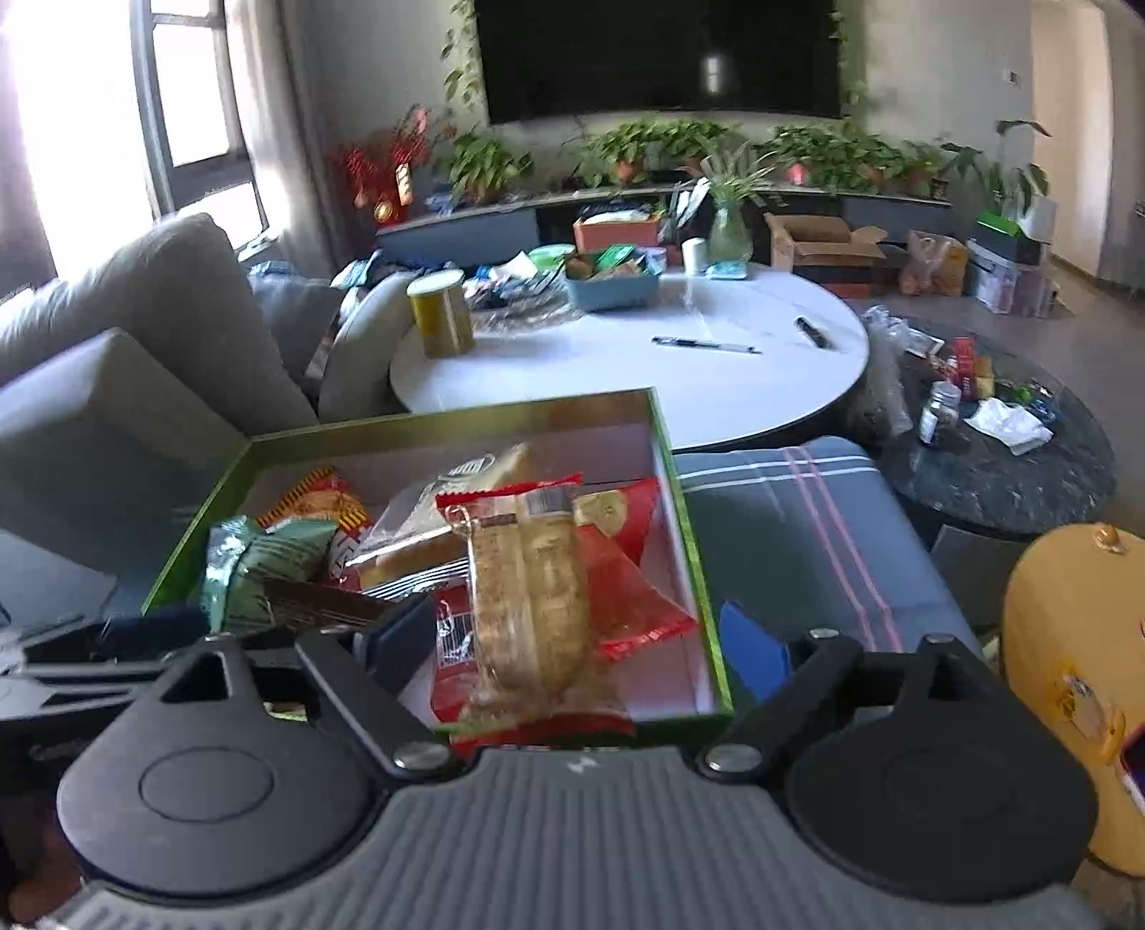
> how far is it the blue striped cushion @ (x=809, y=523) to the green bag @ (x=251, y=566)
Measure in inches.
It comes to 11.5 in.
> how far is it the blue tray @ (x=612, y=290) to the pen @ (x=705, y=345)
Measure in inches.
It comes to 7.8 in.
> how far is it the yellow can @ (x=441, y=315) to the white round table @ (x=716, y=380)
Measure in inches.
It comes to 15.5 in.
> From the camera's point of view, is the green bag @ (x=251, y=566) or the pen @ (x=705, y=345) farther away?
The pen is more distant.
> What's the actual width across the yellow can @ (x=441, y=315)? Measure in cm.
I'd put it at 8.0 cm.
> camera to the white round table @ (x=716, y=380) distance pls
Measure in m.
Close to 0.609 m.
